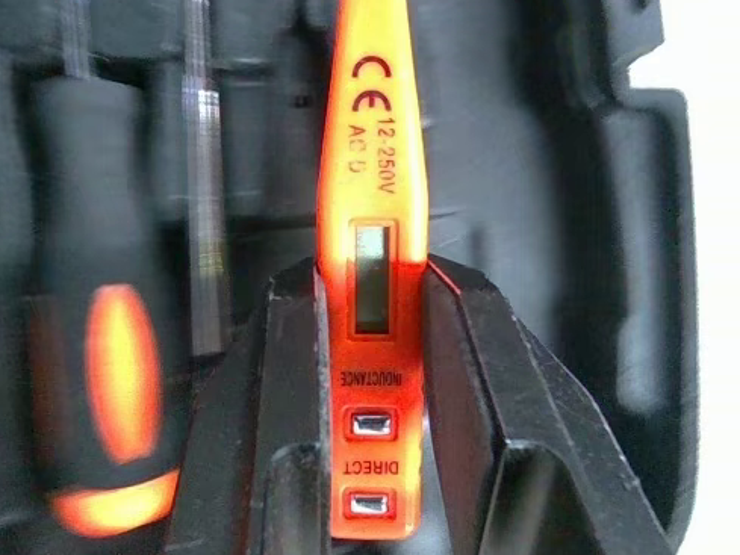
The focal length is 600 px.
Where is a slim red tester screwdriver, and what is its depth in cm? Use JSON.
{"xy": [368, 185], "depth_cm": 8.8}
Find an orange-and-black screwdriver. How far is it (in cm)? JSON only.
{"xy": [103, 366], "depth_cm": 10.7}
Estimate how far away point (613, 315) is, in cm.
13.0
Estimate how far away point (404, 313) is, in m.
0.089
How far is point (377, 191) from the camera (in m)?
0.088
